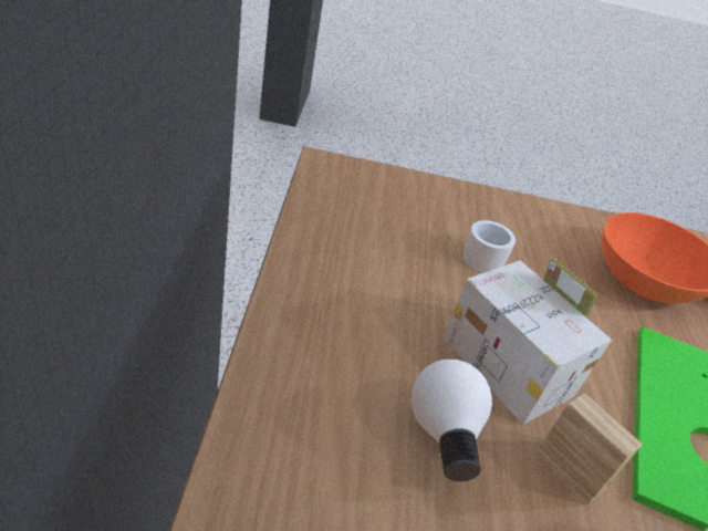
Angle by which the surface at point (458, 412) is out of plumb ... 55 degrees
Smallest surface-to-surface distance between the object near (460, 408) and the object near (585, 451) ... 0.05 m
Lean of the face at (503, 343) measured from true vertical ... 0 degrees
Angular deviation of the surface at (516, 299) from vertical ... 90 degrees
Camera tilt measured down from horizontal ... 39 degrees
